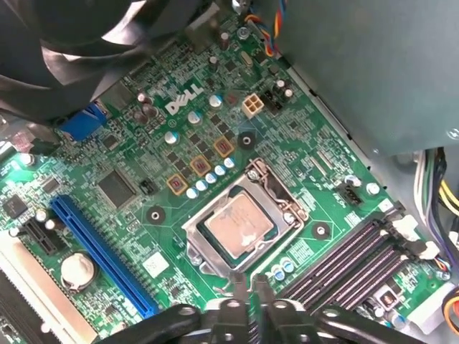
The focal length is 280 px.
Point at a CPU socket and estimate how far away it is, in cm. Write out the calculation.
Location: (233, 231)
Endpoints: (192, 262), (285, 187)
Size in the image = sqrt((285 - 192)**2 + (262 - 187)**2) = 119 px
True size ~ 7.5 cm
Depth = focal length * true size / size in the image = 280 * 7.5 / 119 = 17.6 cm
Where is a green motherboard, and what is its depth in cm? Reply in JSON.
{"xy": [295, 140], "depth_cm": 18.2}
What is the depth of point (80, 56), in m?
0.123
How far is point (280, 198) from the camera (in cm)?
17.8
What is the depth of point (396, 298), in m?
0.174
